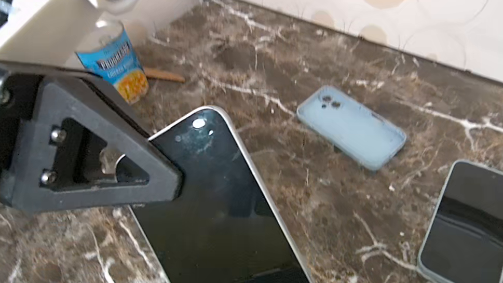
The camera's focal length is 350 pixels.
The physical length of the light blue phone case at (352,135) comes to roughly 152 millimetres.
The z-distance from the camera to the light blue phone case at (352,135) is 485 millimetres.
